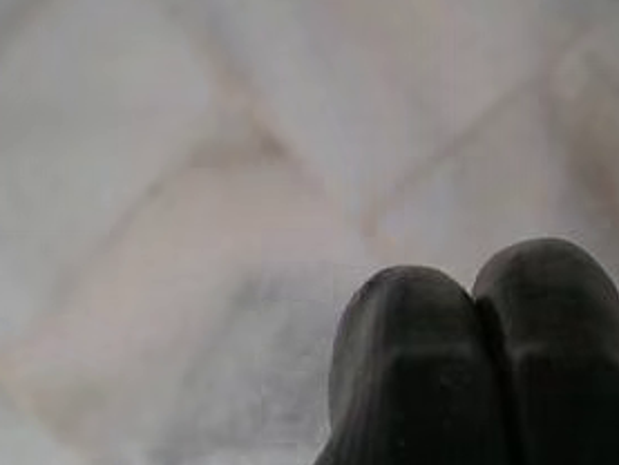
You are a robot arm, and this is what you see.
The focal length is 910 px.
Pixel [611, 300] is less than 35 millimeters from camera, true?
no
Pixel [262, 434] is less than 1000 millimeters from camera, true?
yes
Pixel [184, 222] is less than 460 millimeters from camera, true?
no
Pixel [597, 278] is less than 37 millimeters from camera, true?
no
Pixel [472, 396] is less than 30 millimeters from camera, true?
no
